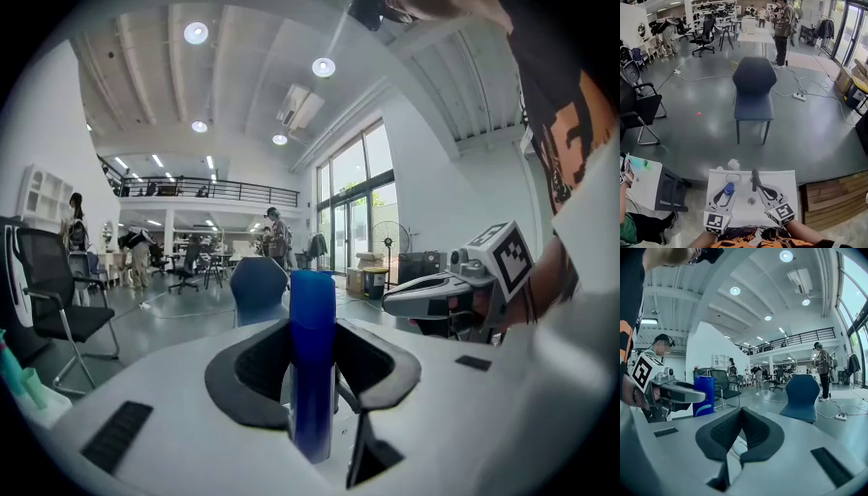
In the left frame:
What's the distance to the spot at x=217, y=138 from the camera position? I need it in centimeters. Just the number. 474.1
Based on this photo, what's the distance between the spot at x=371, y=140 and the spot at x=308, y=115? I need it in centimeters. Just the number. 214.1
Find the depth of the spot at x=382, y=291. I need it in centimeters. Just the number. 247.3
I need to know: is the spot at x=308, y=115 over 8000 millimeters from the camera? No
